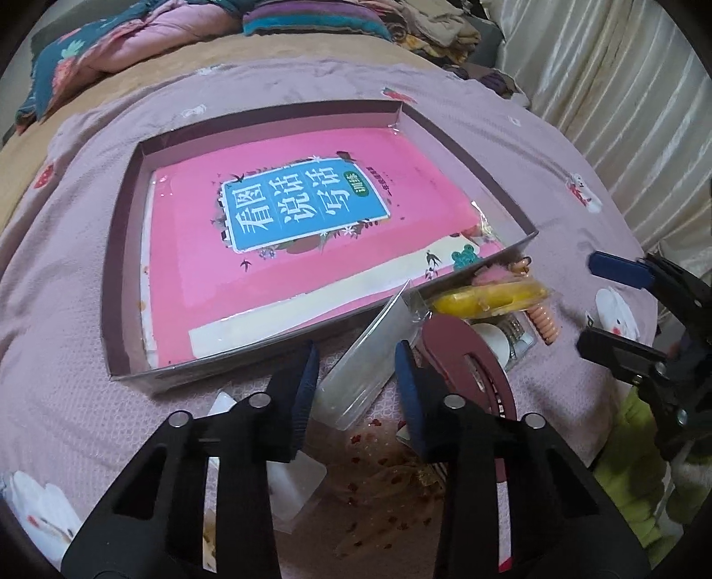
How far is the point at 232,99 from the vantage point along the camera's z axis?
0.287 m

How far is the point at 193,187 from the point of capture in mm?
200

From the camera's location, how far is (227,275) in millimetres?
164

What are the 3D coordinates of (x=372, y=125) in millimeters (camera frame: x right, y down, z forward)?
(21, -191, 292)

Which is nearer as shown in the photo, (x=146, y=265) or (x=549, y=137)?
(x=146, y=265)

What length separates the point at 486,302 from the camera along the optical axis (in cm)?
13.2

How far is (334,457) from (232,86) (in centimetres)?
47.3

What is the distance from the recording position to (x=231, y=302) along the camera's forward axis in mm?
156

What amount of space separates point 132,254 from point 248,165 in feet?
0.434

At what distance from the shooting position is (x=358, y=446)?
0.107 metres

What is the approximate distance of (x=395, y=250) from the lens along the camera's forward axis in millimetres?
197

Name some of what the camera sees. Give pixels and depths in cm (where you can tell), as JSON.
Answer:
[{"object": "dark red clip", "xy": [467, 356], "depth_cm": 12.5}, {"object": "purple blanket", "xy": [66, 311]}]

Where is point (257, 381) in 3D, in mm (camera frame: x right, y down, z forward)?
(-53, 52, 134)

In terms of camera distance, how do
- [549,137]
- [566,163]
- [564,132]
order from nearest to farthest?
[566,163], [549,137], [564,132]

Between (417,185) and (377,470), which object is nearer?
(377,470)

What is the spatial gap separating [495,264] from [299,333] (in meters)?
0.135

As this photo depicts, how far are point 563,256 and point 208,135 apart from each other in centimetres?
39.2

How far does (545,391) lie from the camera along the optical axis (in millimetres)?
159
